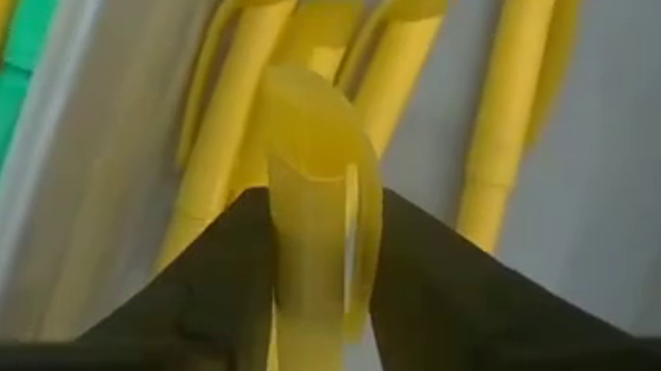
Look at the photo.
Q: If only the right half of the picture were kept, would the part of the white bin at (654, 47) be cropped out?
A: No
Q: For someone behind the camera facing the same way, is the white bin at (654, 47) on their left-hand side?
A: No
